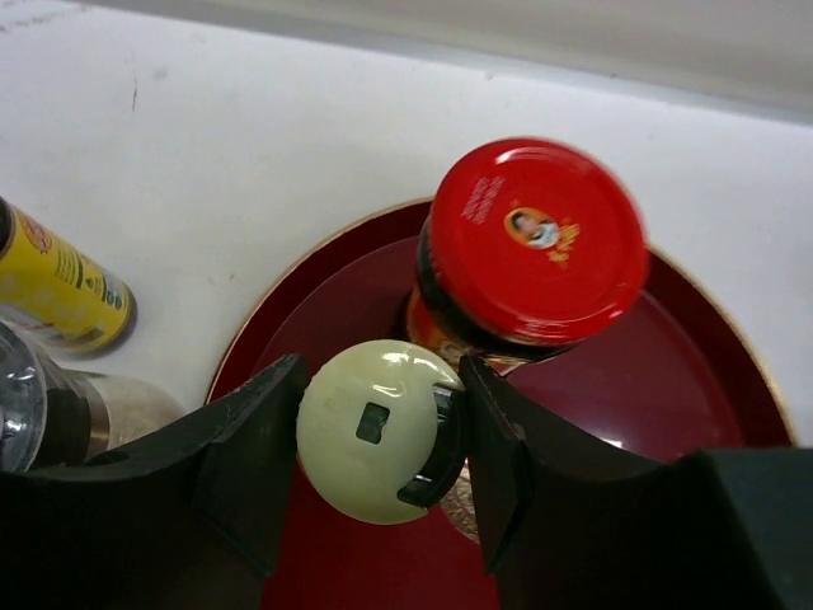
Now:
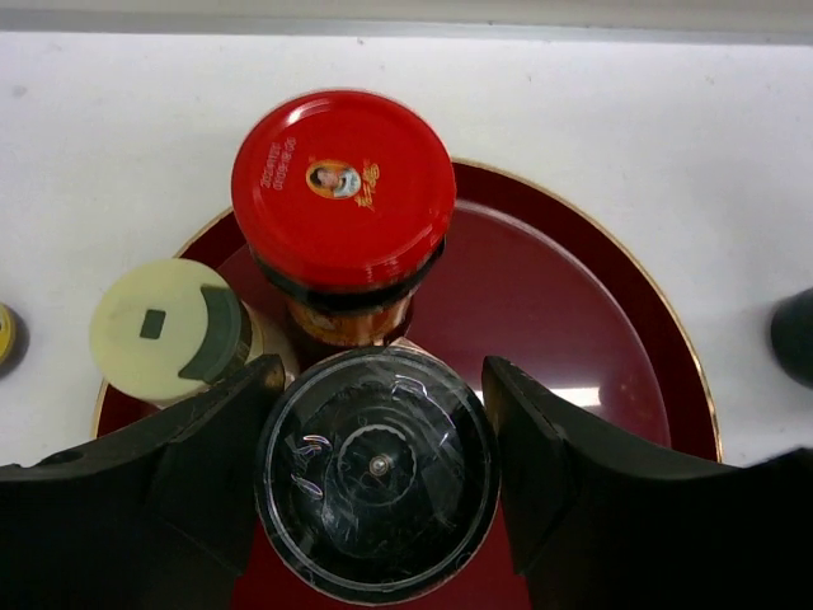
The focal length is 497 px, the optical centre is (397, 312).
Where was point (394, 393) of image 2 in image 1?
hidden
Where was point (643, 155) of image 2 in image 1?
[752, 231]
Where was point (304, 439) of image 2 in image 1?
moved
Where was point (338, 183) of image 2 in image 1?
[535, 232]
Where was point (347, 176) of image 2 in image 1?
[546, 228]
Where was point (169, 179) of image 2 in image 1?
[292, 182]
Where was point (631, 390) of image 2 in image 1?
hidden
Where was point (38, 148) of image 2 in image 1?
[172, 131]
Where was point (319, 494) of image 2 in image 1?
moved
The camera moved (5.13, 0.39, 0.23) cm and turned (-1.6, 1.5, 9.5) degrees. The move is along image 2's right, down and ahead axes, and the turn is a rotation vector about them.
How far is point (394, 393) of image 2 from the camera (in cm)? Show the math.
In image 1: hidden, so can't triangulate
Estimated depth ≈ 12.0 cm
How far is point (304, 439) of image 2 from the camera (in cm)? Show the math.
In image 1: it moved, so can't triangulate
Estimated depth ≈ 11.8 cm
